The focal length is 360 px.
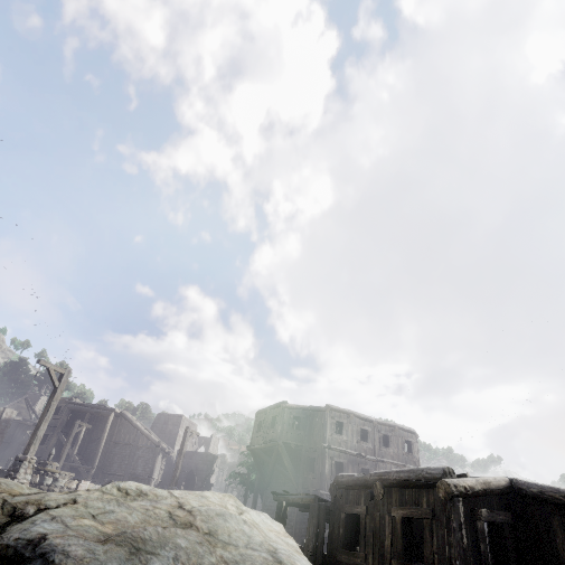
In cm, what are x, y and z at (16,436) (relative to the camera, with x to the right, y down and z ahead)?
(-3556, 2101, 4619)

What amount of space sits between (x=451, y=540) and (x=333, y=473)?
17534 mm

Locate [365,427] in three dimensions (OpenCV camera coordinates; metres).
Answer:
(6.24, 11.22, 26.64)

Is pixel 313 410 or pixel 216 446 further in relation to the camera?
pixel 216 446

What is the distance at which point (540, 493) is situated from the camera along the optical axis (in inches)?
334

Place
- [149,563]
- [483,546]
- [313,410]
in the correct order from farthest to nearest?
[313,410] → [483,546] → [149,563]

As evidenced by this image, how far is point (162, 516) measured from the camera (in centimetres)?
515

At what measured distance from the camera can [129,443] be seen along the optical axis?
3598 cm

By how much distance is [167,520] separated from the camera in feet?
16.7

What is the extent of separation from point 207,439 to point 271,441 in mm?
47292

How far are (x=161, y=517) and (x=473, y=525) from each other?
7.06 meters

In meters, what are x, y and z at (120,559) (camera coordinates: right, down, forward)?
(-1.72, 2.96, 3.61)

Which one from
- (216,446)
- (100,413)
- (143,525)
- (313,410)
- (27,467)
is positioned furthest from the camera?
(216,446)

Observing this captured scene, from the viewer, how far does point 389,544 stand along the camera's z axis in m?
8.79

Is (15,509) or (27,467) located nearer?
(15,509)

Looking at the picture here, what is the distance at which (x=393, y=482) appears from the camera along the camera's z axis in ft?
31.2

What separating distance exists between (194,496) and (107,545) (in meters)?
2.74

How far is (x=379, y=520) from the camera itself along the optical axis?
9432 millimetres

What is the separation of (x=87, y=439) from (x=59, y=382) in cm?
2628

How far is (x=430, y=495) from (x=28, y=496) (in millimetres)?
8335

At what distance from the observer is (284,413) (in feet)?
86.2

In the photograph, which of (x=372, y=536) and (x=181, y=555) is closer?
(x=181, y=555)

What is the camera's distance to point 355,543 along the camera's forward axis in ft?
35.5
